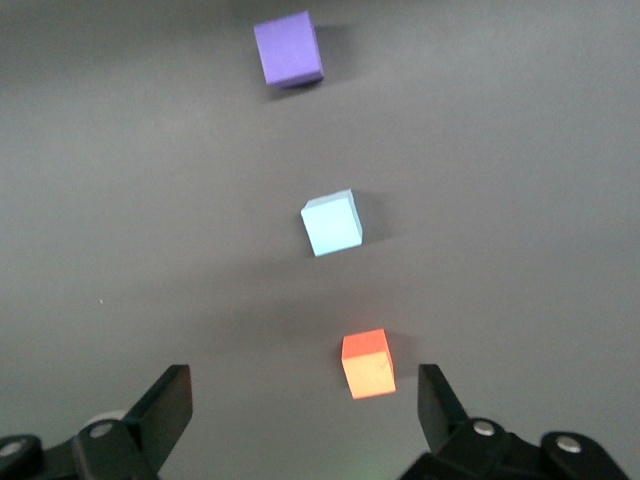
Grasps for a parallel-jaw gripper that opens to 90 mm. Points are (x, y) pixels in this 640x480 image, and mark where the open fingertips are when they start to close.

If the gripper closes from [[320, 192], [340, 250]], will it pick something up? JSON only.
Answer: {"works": true}

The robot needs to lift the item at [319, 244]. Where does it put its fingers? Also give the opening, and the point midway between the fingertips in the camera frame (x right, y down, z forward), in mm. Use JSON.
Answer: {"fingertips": [[303, 230], [363, 213]], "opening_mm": 79, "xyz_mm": [13, -25, 488]}

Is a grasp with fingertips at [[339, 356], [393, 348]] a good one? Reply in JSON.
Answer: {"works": true}

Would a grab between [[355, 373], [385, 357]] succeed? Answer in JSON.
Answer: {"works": false, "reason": "too_narrow"}

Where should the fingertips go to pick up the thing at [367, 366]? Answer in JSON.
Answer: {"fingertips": [[341, 367], [397, 357]]}

